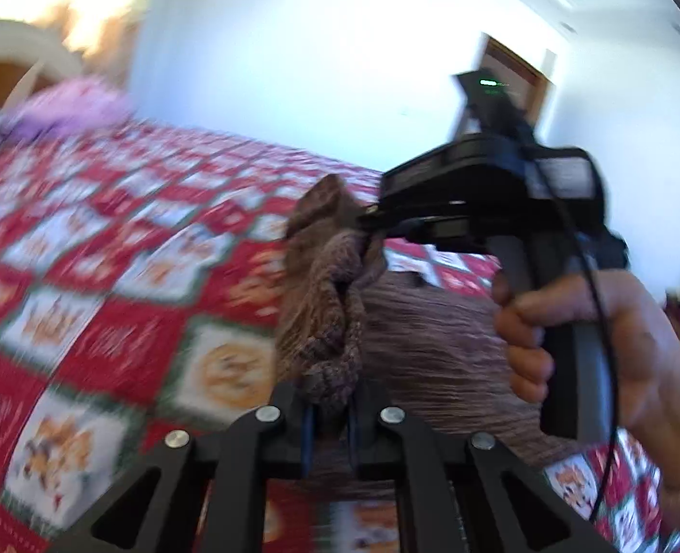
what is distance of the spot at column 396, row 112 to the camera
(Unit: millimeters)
approximately 1988 mm
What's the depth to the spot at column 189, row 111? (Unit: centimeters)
approximately 175.6 cm
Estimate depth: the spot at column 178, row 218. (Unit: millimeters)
approximately 348 mm
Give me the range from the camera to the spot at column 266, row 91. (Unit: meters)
approximately 1.796 m
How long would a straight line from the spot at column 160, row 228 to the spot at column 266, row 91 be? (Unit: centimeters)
approximately 199.0 cm
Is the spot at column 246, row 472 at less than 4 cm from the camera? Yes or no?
no
